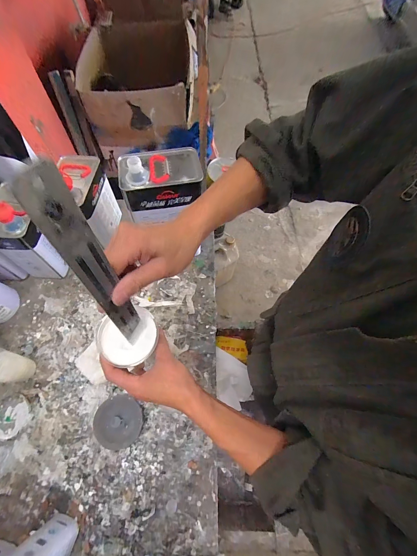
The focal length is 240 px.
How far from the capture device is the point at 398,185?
23.7 cm

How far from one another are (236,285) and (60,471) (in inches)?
50.69

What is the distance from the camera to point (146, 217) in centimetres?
55.0

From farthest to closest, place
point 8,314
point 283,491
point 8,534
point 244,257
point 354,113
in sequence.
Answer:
point 244,257 → point 8,314 → point 8,534 → point 354,113 → point 283,491

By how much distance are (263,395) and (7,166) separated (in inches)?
29.92

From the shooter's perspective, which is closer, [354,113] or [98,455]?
[354,113]

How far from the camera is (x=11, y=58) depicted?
63.4cm

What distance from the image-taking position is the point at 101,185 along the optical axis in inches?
25.31

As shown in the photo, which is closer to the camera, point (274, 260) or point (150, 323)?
point (150, 323)

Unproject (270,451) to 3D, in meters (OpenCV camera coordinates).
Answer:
(0.075, 0.213, 0.281)

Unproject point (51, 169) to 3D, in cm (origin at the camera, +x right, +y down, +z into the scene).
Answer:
(-9.3, -6.2, 14.3)

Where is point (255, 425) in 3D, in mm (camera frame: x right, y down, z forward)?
(61, 195, 304)

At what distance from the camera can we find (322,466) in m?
0.253

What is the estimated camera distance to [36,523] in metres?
0.411

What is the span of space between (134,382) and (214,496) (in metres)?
0.356

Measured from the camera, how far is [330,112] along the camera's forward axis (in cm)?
29.2

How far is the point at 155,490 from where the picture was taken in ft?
1.453

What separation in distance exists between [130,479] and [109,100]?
108.8 centimetres

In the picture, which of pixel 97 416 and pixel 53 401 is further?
pixel 53 401

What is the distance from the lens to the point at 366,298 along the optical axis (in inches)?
9.25

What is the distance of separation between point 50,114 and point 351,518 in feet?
3.598

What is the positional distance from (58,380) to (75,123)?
89.7 centimetres

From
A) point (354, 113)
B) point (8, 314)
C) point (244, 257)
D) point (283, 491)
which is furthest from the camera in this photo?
point (244, 257)
